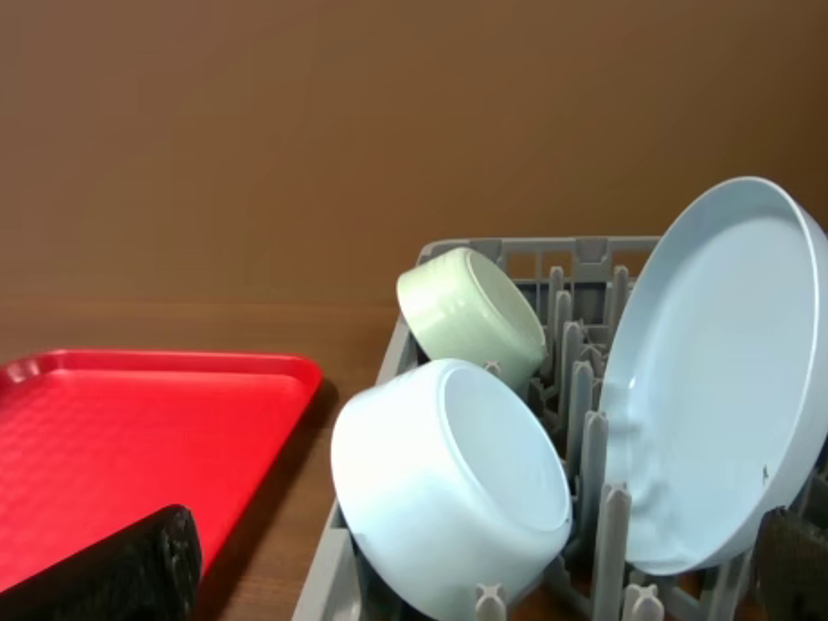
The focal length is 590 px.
The separation between the fingertips and the plate located at (728, 350) measures 229 mm.
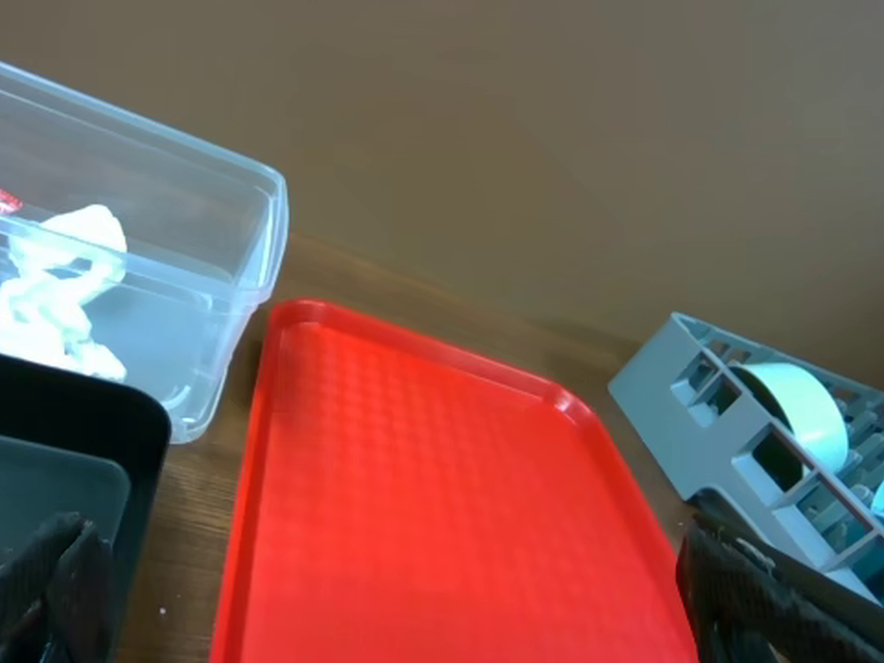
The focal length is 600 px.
The separation between the fingertips and the red tray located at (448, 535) measures 271 mm.
